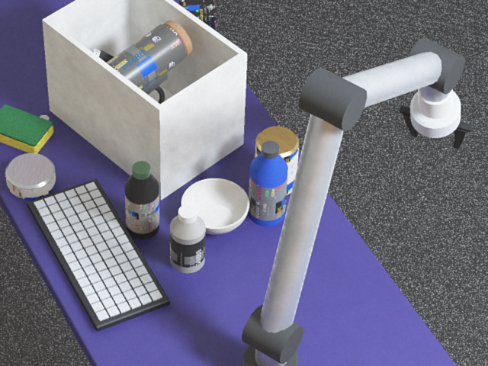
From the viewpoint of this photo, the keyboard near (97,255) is 9 ft away.
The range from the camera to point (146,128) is 9 ft.
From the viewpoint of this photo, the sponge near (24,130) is 9 ft away.
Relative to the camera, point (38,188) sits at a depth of 9 ft.
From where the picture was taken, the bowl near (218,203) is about 9 ft away.
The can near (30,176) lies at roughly 9 ft from the camera.
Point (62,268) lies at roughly 9 ft from the camera.
